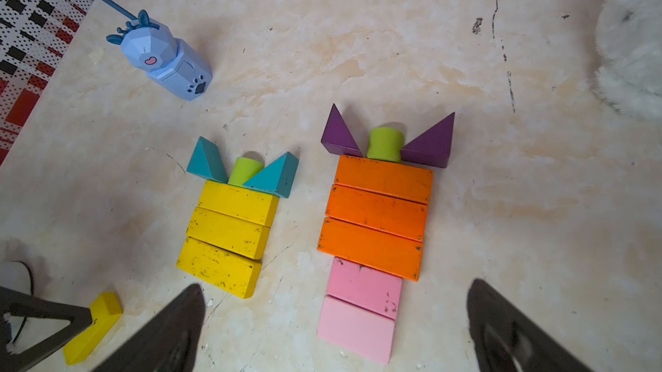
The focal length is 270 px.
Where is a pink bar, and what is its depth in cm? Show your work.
Position in the image: (351, 326)
Edges: (320, 316), (391, 343)
Size in pixels = sqrt((391 - 320)^2 + (343 - 316)^2) = 76 px
Real size ≈ 5.9 cm
Distance = focal length * real size / size in pixels = 270 * 5.9 / 76 = 21.0 cm
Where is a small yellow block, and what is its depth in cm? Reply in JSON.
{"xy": [223, 268], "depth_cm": 26.3}
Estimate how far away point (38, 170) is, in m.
0.423
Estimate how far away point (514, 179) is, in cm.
23.1
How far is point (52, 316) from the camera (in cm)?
22.6
